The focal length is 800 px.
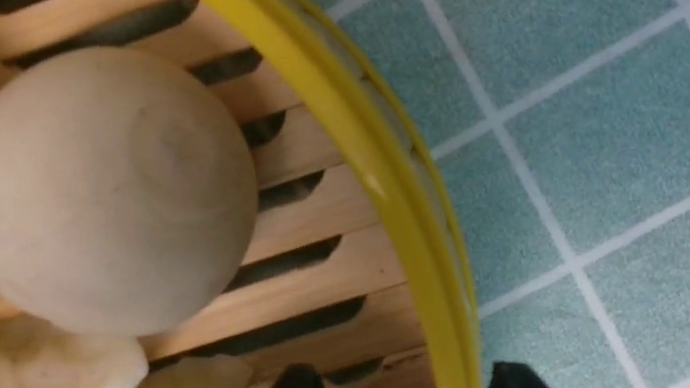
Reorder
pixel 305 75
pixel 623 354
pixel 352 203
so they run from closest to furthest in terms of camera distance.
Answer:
1. pixel 305 75
2. pixel 352 203
3. pixel 623 354

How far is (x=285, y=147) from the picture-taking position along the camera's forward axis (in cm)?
16.0

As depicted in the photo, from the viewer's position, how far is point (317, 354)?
0.165 meters

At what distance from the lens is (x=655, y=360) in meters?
0.182

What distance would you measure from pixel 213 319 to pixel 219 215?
36 millimetres

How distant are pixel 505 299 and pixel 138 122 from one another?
0.315 feet

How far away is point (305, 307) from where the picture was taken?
0.534 feet

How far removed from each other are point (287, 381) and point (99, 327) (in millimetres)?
44

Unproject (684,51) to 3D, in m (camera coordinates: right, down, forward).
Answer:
(0.073, -0.031, 0.171)

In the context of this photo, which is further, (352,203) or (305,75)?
(352,203)

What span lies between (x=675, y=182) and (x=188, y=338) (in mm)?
111

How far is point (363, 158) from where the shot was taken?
0.405ft

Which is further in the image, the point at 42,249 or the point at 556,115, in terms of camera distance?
the point at 556,115

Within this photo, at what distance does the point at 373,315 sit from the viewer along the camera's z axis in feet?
0.534

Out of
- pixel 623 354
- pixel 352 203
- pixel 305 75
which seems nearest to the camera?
pixel 305 75

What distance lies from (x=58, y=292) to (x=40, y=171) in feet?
0.068

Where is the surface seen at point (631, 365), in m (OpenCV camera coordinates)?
(0.067, 0.040, 0.182)

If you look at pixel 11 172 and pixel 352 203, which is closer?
pixel 11 172

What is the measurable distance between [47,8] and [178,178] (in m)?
0.052

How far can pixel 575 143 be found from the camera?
0.576 ft

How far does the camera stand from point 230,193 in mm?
137

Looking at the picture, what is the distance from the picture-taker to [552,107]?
0.175 metres

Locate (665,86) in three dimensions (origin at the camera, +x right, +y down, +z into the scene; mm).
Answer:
(70, -23, 172)
